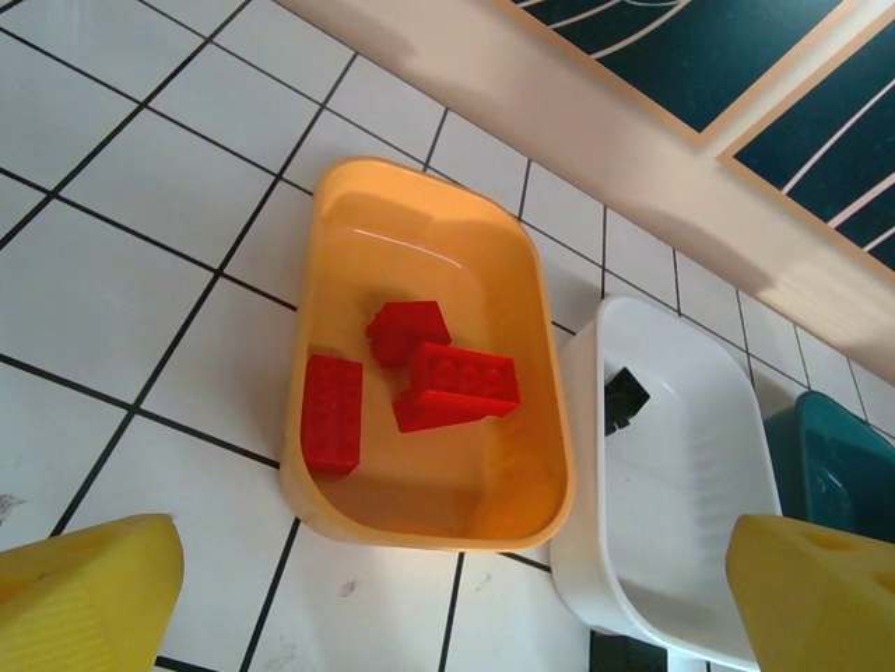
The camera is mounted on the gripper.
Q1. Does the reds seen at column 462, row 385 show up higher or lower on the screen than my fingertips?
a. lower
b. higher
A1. b

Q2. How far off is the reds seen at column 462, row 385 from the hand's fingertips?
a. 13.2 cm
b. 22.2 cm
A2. b

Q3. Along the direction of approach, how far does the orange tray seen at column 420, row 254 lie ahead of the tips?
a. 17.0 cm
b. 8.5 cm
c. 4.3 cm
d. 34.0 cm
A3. d

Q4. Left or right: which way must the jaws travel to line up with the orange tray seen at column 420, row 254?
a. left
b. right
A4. a

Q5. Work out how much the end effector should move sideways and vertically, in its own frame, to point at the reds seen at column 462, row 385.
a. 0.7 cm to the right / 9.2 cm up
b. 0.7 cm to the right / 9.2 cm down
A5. b

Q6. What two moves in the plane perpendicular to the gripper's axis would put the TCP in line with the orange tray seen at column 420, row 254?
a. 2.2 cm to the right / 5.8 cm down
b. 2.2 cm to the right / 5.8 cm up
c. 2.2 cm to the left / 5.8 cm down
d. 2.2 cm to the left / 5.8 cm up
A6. c

